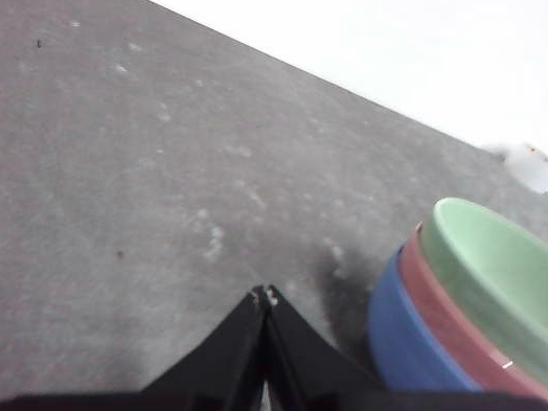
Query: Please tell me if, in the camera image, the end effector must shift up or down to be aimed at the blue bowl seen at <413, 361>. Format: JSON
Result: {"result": "down"}
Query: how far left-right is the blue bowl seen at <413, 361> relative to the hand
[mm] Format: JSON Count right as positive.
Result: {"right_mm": 82}
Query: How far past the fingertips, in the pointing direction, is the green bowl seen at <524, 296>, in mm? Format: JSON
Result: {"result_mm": 194}
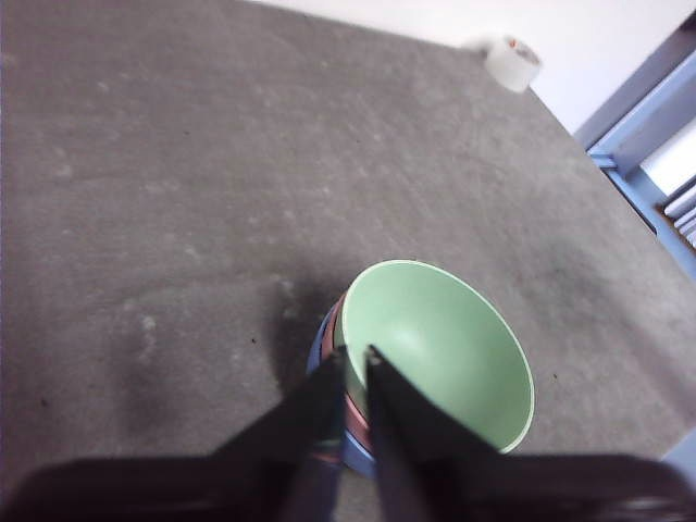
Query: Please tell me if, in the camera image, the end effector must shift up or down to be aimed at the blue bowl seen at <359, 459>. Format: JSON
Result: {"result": "down"}
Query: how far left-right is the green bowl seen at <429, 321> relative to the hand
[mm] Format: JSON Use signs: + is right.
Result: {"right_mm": 61}
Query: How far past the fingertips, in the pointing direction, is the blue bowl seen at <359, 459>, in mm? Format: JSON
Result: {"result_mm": 139}
